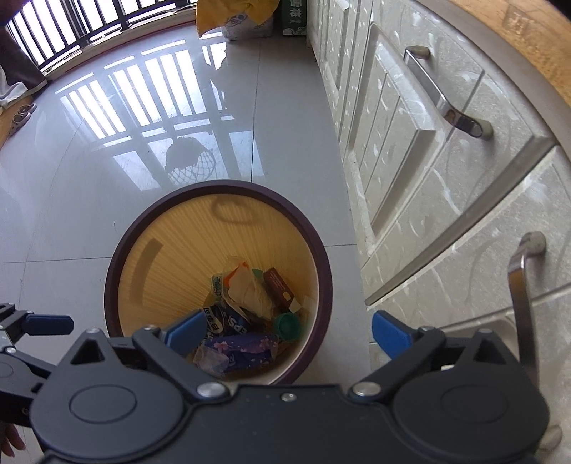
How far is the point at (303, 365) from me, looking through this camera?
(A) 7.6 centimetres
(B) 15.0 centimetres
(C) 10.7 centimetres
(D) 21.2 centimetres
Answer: D
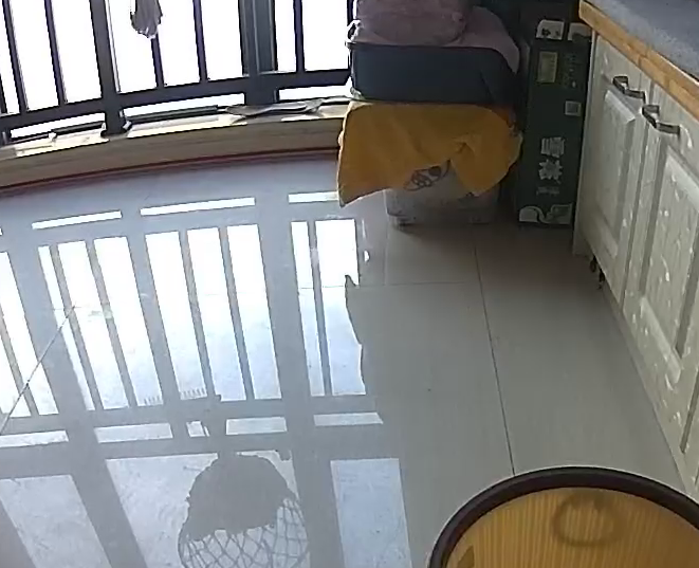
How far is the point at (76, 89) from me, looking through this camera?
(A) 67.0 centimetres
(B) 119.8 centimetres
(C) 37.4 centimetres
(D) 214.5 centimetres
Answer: D
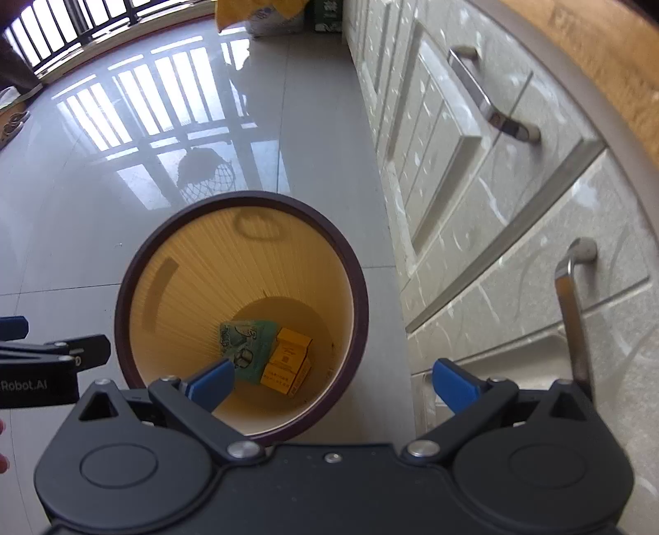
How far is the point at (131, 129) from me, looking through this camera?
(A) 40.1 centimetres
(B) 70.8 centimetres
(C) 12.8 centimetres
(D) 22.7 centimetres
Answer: B
